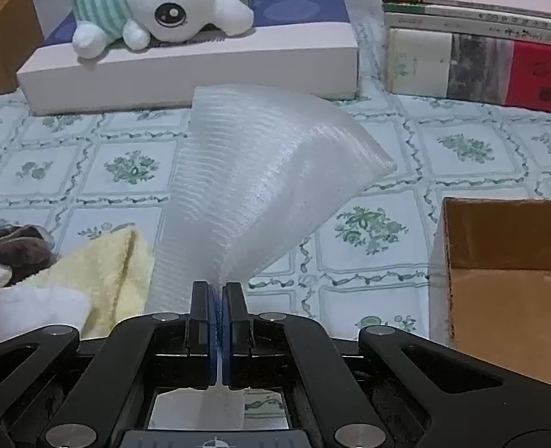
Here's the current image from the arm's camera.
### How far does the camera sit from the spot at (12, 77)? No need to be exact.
Approximately 0.54 meters.

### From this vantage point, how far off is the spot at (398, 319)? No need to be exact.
Approximately 0.31 meters.

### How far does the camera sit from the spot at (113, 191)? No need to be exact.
Approximately 0.41 meters.

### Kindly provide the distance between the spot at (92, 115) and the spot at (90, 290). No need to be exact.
Approximately 0.27 meters.

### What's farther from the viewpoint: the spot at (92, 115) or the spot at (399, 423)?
The spot at (92, 115).

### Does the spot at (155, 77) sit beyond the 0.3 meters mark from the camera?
Yes.

